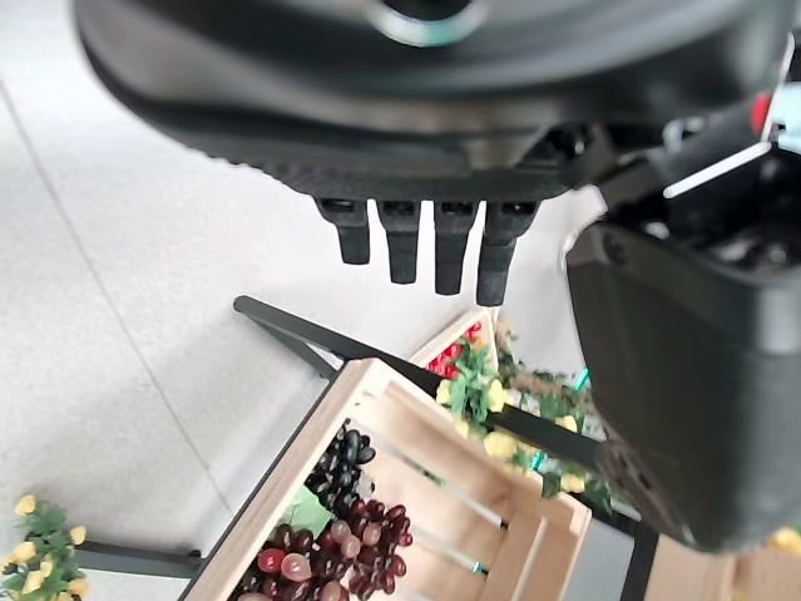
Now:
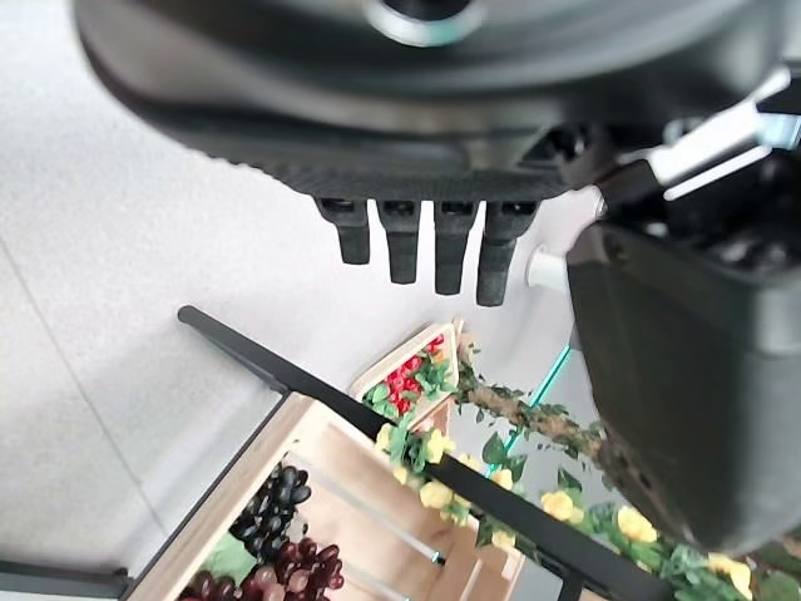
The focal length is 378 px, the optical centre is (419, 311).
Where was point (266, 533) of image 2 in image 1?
[338, 489]
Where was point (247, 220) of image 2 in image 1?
[289, 211]
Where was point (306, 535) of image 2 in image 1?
[373, 495]
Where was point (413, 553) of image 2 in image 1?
[476, 516]
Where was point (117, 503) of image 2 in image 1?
[188, 487]
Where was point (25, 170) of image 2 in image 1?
[93, 170]
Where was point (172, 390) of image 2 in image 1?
[232, 378]
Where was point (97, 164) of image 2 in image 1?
[155, 163]
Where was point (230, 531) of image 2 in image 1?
[305, 484]
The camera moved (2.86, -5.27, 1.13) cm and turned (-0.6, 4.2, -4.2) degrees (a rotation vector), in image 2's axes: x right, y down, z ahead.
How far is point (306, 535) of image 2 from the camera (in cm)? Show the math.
In image 1: (373, 495)
Lens distortion: small
Without the rotation = (373, 495) rotated by (0.6, -4.2, 4.2) degrees = (332, 488)
Parallax in y = 488 − 535 = -47 px
Pixels from centre = 488 − 311 = 177 px
Depth = (focal length × move down − pixels from centre × move ahead) / parallax = (378 × (-5.27) − 177 × 1.13) / (-47) = (-1992.06 − 200.01) / (-47) = -2192.07 / (-47) = 46.6 cm
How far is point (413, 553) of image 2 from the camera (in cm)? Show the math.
In image 1: (476, 516)
Lens distortion: small
Without the rotation = (476, 516) rotated by (0.6, -4.2, 4.2) degrees = (433, 512)
Parallax in y = 512 − 553 = -41 px
Pixels from centre = 512 − 311 = 201 px
Depth = (focal length × move down − pixels from centre × move ahead) / parallax = (378 × (-5.27) − 201 × 1.13) / (-41) = (-1992.06 − 227.13) / (-41) = -2219.19 / (-41) = 54.1 cm
